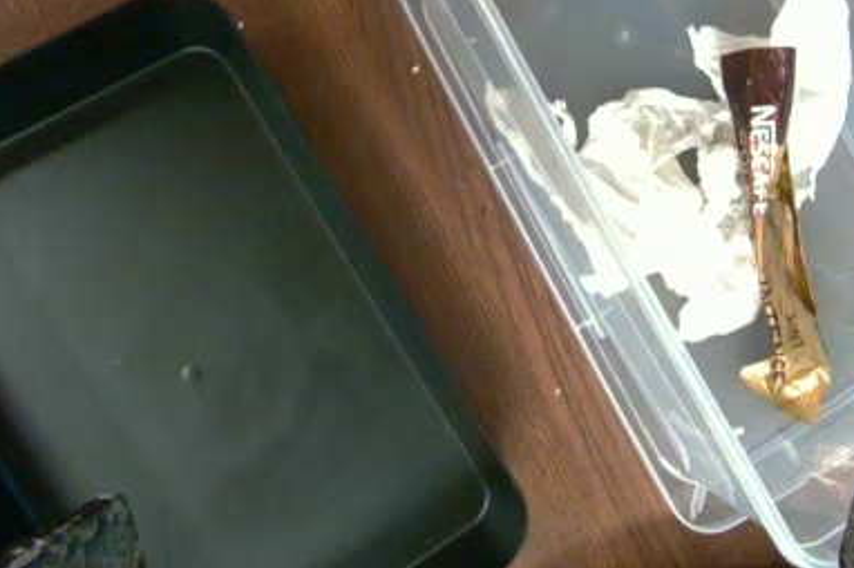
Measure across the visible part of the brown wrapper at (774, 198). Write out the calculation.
Physical span ≈ 16.8 cm
Edge pixels: (766, 51), (788, 413)
Apparent span = √((788 - 766)² + (413 - 51)²) = 363 px
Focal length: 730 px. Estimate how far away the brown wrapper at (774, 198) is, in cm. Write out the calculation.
Depth = focal length × physical span / apparent span = 730 × 16.8 / 363 = 33.8 cm
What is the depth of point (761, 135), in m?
0.321
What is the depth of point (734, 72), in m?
0.334
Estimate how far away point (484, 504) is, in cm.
33.2
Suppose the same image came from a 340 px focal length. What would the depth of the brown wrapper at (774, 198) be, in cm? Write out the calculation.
Depth = focal length × physical span / apparent span = 340 × 16.8 / 363 = 15.7 cm
